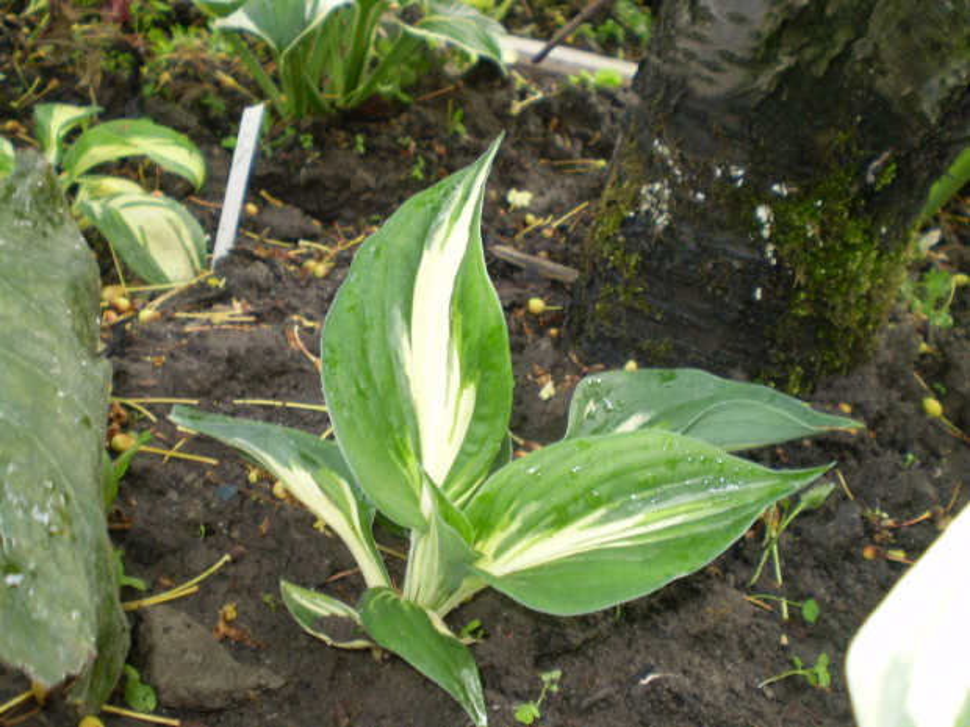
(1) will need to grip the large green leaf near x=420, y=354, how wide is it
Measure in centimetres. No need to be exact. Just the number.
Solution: 7
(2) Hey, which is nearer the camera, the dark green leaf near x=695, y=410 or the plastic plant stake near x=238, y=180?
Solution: dark green leaf
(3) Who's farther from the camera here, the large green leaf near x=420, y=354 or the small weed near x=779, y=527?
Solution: small weed
